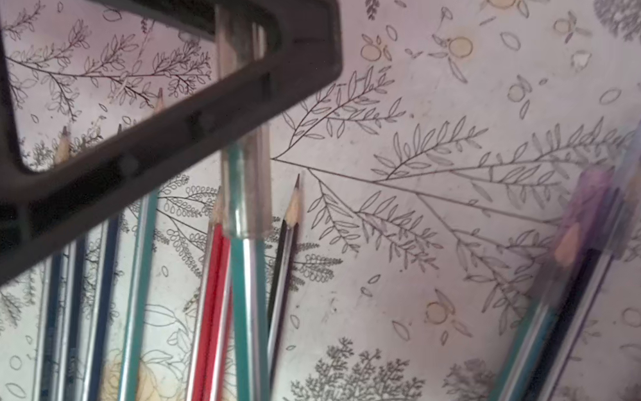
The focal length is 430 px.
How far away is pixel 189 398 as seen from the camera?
16.4cm

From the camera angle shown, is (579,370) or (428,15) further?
(428,15)

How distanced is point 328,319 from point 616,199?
106mm

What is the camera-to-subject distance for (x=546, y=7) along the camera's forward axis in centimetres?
18.7

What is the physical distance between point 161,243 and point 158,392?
59 millimetres

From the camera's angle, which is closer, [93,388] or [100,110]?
[93,388]

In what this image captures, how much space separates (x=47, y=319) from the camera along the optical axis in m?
0.172

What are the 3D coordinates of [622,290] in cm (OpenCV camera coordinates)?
(10.2, 3.0, 17.0)

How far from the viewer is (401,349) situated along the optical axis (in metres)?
0.169

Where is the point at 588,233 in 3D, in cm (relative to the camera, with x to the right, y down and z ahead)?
(8.9, 1.1, 16.6)

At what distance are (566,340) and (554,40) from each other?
103mm

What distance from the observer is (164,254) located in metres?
0.180

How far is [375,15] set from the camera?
19.0 cm

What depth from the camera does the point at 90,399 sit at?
6.56 inches

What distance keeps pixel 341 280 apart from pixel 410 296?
0.086 ft

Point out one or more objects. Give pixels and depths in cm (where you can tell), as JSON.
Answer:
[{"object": "clear cap", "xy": [247, 194]}, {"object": "teal pencil", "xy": [247, 314], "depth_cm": 9.0}]

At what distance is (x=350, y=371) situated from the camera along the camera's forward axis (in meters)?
0.169
